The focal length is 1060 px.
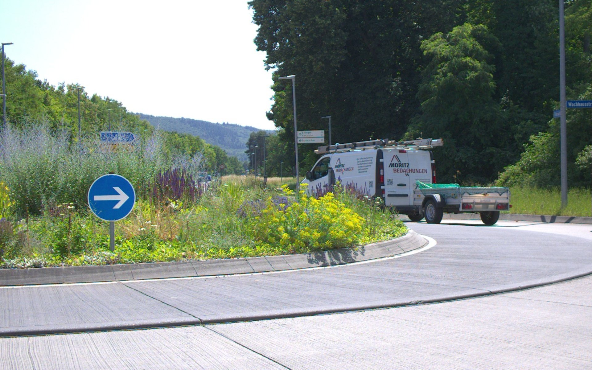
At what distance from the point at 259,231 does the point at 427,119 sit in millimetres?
39467

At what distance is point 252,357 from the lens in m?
7.96

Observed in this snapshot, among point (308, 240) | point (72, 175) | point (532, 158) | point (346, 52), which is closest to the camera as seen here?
point (308, 240)

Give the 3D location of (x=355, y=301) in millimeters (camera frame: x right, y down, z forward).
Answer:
(610, 1188, 10505)

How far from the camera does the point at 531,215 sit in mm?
28793

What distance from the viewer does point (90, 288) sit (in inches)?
456

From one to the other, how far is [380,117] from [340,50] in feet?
15.3

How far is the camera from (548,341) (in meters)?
8.61

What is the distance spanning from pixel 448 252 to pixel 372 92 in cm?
4426

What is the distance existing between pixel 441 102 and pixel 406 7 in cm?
1015

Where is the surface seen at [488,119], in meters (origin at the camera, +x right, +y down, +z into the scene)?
(9.55, -3.01, 51.76)

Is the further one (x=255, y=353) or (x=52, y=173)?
(x=52, y=173)

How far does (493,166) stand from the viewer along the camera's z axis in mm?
52663

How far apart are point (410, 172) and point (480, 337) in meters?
18.8

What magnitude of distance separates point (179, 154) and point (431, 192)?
7929 millimetres

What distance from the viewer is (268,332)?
907cm

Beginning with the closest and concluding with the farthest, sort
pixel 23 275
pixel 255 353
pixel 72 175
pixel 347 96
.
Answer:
pixel 255 353 < pixel 23 275 < pixel 72 175 < pixel 347 96

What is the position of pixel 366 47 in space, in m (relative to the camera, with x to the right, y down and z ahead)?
(4.19, -7.72, 61.32)

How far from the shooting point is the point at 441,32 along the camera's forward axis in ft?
194

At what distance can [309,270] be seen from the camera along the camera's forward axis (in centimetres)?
1330

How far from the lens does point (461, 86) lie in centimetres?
5272

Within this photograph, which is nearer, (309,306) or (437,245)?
(309,306)

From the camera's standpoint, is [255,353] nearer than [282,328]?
Yes
